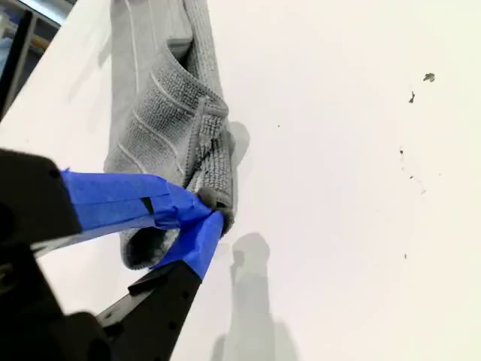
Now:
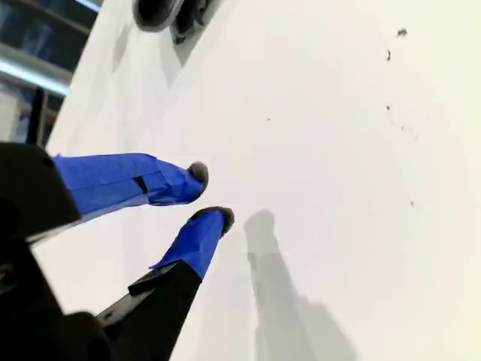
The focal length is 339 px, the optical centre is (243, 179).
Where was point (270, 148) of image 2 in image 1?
[273, 156]
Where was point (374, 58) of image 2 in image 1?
[396, 96]
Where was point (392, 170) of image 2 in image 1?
[392, 214]
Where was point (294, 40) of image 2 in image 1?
[318, 51]
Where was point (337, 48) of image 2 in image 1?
[361, 73]
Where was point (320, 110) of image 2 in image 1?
[331, 133]
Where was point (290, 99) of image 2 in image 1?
[302, 112]
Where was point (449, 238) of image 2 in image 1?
[432, 294]
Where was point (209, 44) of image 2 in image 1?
[225, 25]
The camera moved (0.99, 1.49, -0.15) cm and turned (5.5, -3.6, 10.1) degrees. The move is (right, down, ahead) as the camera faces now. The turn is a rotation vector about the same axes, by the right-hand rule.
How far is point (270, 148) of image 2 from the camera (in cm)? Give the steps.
Same point in image 1: (273, 156)
Lens distortion: small
Corrected for the turn = (273, 156) rotated by (-5.5, 3.6, -10.1) degrees = (293, 182)
Disparity in y = 182 - 148 = 34 px
Pixels from centre = 182 - 179 = 3 px
Depth = (focal length * move down - pixels from centre * move ahead) / disparity = (339 * 1.49 - 3 * (-0.15)) / 34 = (505.11 - (-0.45)) / 34 = 505.56 / 34 = 14.9 cm
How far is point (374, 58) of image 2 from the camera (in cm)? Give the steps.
Same point in image 1: (396, 96)
Lens distortion: small
Corrected for the turn = (396, 96) rotated by (-5.5, 3.6, -10.1) degrees = (404, 100)
Disparity in y = 100 - 58 = 42 px
Pixels from centre = 100 - 179 = -79 px
Depth = (focal length * move down - pixels from centre * move ahead) / disparity = (339 * 1.49 - (-79) * (-0.15)) / 42 = (505.11 - 11.85) / 42 = 493.26 / 42 = 11.7 cm
